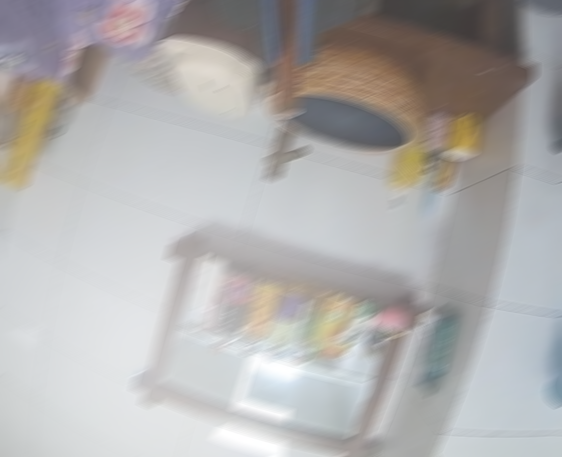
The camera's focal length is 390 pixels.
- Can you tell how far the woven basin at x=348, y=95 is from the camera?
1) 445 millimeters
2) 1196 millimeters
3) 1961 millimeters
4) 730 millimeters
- 4)
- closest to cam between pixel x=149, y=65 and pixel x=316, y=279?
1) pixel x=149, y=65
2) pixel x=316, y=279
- 1)
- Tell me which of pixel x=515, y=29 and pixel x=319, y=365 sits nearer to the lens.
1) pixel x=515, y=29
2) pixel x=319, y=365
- 1)
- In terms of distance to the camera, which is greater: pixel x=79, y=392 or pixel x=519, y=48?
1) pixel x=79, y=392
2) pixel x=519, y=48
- 1)
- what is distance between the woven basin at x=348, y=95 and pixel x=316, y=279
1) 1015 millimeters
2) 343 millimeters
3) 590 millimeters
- 3)
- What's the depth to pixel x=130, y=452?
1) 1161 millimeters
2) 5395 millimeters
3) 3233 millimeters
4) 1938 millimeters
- 1)
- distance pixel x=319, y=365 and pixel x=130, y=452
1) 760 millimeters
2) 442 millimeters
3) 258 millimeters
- 1)
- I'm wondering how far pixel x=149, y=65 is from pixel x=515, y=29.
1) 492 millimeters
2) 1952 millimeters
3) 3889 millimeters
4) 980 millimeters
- 4)
